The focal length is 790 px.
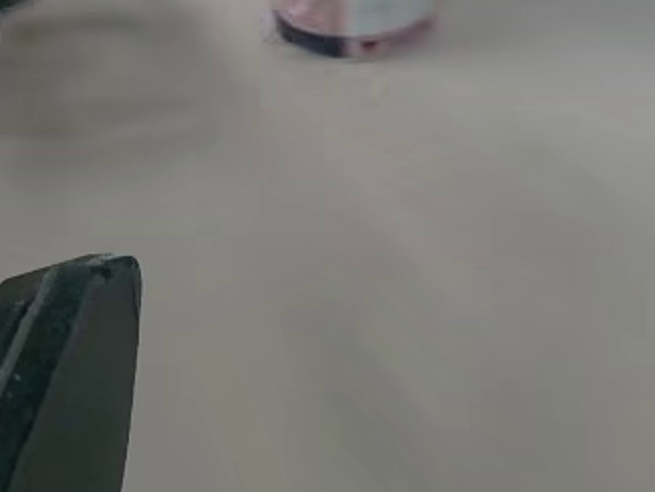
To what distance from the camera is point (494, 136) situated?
0.23 meters

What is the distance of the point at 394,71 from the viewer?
0.861 feet

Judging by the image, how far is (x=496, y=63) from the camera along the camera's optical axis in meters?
0.26

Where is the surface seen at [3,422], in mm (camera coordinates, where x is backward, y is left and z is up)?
(-62, 25, -14)

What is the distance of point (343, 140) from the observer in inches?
9.48

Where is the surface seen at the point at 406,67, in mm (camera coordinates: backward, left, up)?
(-264, -26, 60)

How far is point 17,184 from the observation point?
0.24 meters

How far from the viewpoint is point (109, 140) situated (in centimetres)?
25.3

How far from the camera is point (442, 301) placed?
0.19 metres

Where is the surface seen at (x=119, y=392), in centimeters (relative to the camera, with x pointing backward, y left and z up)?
(-8.9, 2.3, -1.6)

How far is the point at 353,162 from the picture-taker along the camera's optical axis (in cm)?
23.3

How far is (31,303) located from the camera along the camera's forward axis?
0.07m
